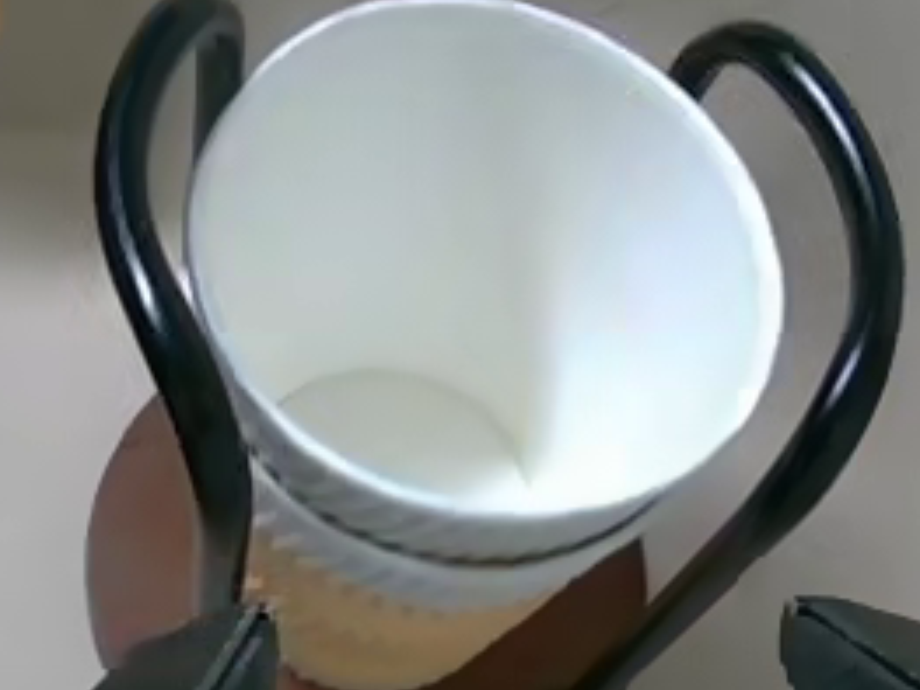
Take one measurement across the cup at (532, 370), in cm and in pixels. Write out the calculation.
True size ≈ 8.9 cm
Endpoints: (135, 335), (877, 401)
Size in pixels = sqrt((877 - 135)^2 + (401 - 335)^2) = 745 px
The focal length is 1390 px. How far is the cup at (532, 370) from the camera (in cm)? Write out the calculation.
Depth = focal length * true size / size in pixels = 1390 * 8.9 / 745 = 16.6 cm
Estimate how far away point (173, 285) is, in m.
0.153
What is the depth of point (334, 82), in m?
0.182
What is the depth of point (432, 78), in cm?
18.8
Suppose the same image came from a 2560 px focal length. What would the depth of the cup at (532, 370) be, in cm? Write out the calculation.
Depth = focal length * true size / size in pixels = 2560 * 8.9 / 745 = 30.6 cm
